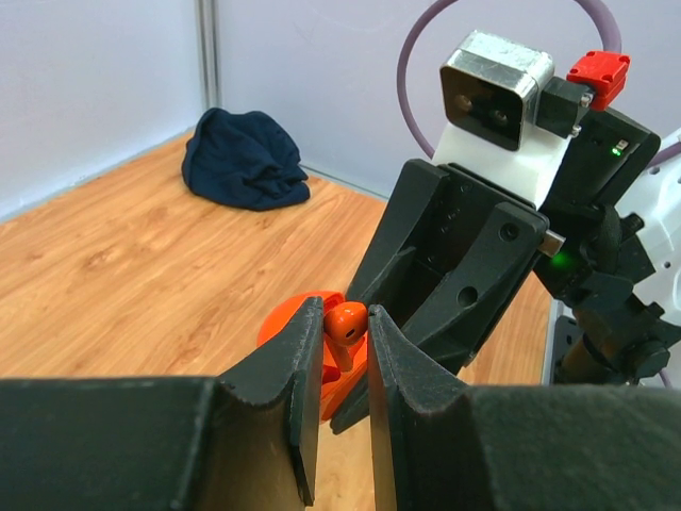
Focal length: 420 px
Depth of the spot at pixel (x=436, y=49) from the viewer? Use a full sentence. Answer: The depth of the spot at pixel (x=436, y=49) is 634 mm.
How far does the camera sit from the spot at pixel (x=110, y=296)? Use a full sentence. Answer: In this image, the depth of the spot at pixel (x=110, y=296) is roughly 484 mm.
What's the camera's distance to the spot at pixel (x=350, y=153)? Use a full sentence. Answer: The depth of the spot at pixel (x=350, y=153) is 805 mm.
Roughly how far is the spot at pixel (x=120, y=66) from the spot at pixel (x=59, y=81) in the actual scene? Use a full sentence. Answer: The segment joining the spot at pixel (x=120, y=66) and the spot at pixel (x=59, y=81) has a length of 106 mm.
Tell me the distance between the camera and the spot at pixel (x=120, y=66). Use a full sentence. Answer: From where the picture was taken, the spot at pixel (x=120, y=66) is about 655 mm away.
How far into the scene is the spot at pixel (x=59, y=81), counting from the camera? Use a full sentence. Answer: From the viewpoint of this photo, the spot at pixel (x=59, y=81) is 578 mm away.
